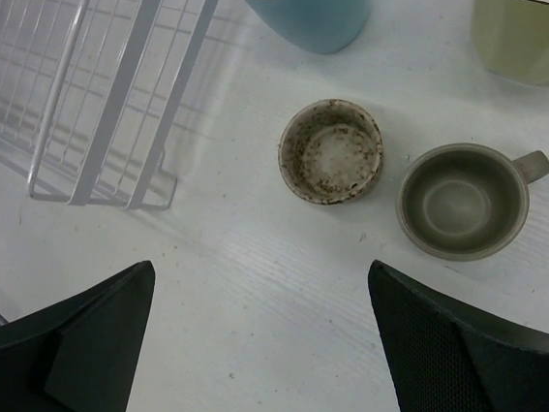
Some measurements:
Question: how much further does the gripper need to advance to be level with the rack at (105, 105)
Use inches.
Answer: 5.3in

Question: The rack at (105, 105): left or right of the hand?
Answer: Left

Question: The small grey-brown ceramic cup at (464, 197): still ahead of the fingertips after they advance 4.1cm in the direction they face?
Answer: Yes

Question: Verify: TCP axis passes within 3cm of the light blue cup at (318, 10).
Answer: No

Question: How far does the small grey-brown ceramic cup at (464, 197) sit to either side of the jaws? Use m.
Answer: 0.134m to the right

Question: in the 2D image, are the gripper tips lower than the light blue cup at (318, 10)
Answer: Yes

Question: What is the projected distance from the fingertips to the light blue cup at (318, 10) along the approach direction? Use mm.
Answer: 160mm

